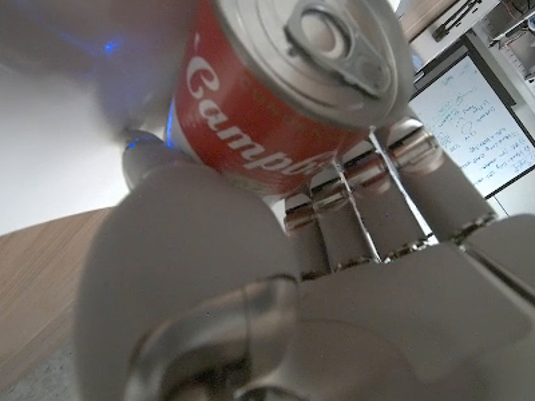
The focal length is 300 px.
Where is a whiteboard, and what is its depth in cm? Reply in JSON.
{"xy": [459, 108], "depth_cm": 193.4}
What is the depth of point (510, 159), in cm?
191.3
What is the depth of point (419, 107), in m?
1.988
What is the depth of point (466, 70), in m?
1.901
